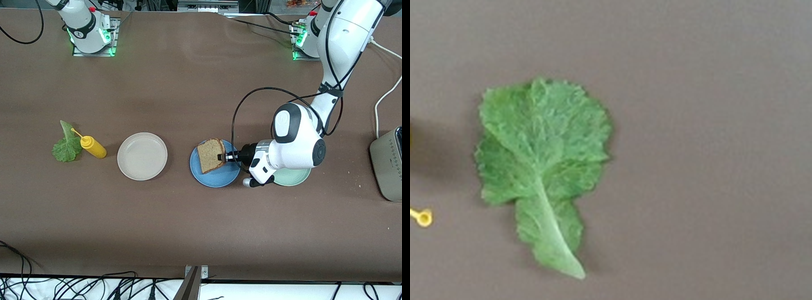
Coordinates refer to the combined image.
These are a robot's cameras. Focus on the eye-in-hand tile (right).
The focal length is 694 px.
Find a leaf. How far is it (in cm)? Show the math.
Position in the image: (542, 152)
Endpoints: (533, 258), (548, 80)
Size in pixels = sqrt((548 - 533)^2 + (258 - 80)^2) = 179 px
Physical size ≈ 15.2 cm
Distance from the camera = focal length * physical size / size in pixels = 694 * 15.2 / 179 = 58.9 cm
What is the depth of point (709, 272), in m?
0.619
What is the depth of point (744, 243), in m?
0.612
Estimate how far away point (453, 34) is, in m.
0.584
